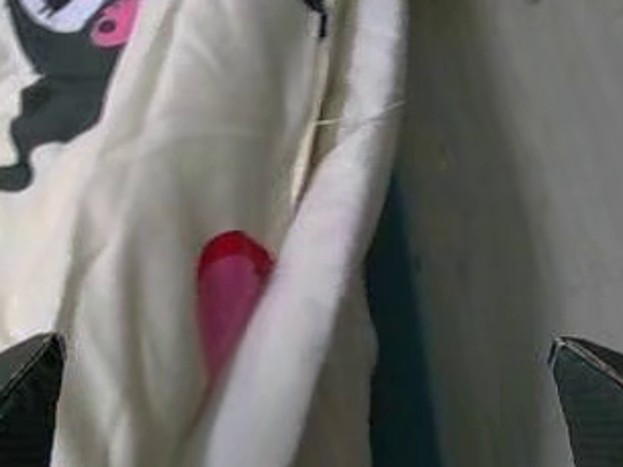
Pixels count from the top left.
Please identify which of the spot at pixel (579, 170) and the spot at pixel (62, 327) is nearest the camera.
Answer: spot at pixel (62, 327)
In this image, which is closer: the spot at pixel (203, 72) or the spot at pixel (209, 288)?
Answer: spot at pixel (209, 288)
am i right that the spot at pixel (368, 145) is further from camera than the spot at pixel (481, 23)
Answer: no
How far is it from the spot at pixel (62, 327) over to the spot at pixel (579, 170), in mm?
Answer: 751
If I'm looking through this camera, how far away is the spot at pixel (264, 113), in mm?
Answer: 296
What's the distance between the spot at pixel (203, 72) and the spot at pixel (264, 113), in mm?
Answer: 25
